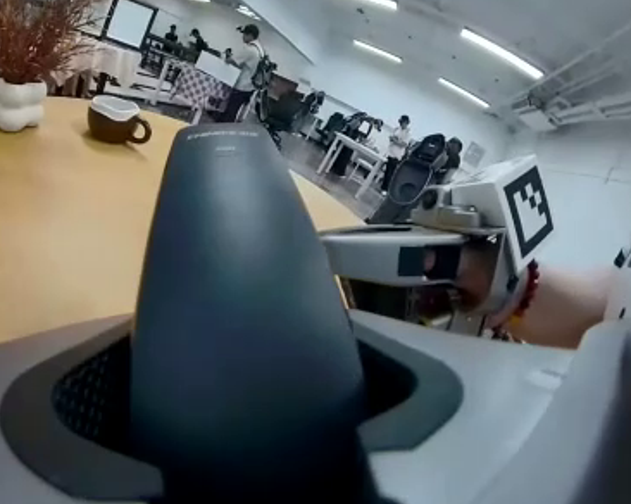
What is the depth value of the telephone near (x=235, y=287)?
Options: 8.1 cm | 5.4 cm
8.1 cm
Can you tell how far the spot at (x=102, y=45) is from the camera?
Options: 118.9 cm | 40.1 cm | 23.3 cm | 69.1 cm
118.9 cm
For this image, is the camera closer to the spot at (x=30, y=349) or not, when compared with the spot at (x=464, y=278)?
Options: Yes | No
Yes
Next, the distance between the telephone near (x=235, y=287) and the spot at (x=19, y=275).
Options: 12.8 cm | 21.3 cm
21.3 cm
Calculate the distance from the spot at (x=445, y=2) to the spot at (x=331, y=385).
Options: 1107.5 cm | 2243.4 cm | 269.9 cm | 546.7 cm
546.7 cm
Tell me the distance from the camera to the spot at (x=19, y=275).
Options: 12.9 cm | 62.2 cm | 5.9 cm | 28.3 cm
12.9 cm
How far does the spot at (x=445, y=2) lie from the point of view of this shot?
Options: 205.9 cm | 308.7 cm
308.7 cm
